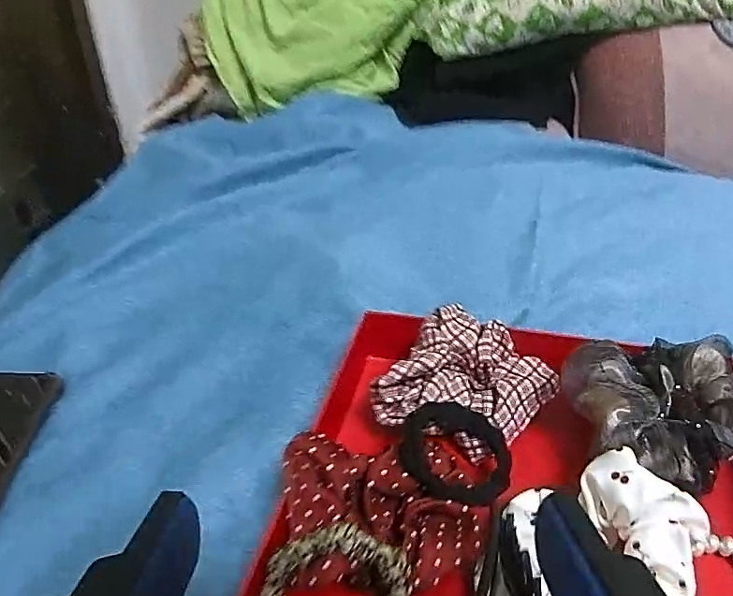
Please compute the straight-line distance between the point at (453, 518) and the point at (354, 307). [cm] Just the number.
19
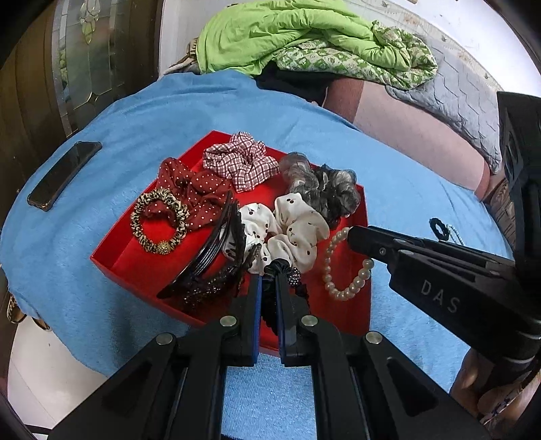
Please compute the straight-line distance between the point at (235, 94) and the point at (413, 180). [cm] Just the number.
51
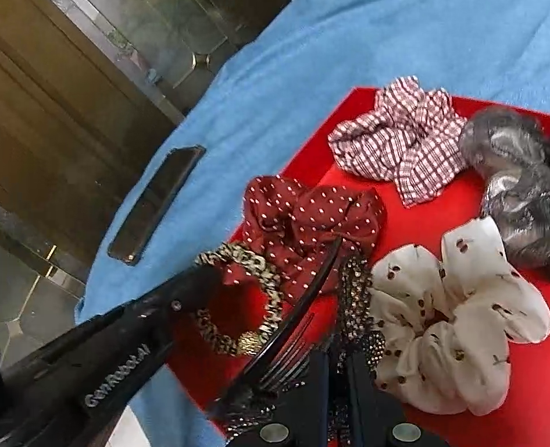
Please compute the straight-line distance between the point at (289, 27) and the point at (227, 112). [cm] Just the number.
21
